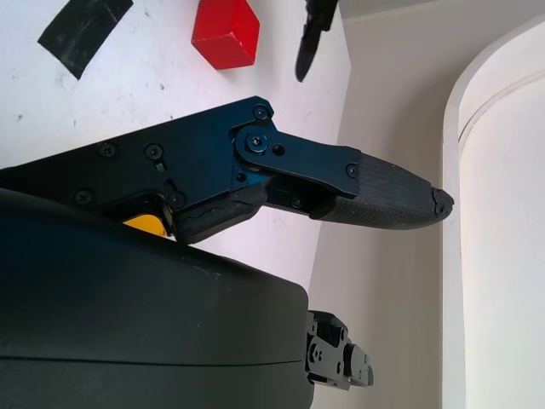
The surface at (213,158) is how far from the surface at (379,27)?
1.009 m
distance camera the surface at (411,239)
0.609 m
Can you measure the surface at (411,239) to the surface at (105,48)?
0.551 m
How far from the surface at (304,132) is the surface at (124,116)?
0.390 m
